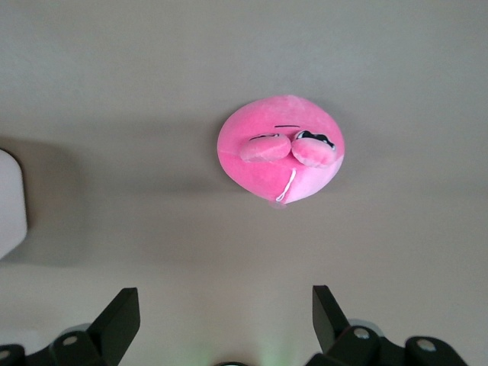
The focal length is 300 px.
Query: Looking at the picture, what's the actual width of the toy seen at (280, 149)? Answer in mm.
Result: around 163 mm
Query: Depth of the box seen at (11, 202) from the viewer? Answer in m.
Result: around 0.496 m
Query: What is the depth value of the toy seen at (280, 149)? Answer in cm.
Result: around 33.3 cm
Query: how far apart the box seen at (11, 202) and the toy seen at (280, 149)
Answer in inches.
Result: around 18.6 in
